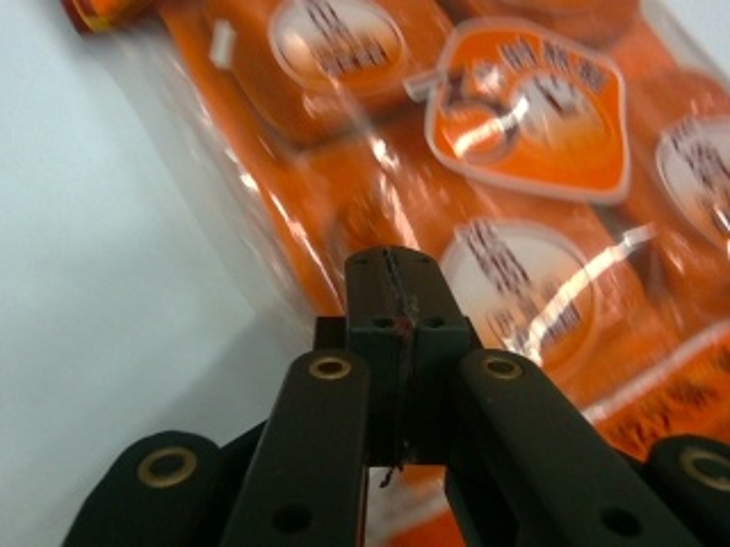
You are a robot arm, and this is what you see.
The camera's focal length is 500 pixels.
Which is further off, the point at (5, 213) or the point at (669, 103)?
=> point at (669, 103)
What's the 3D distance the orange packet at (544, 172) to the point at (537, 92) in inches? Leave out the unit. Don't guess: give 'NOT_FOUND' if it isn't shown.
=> 1.0
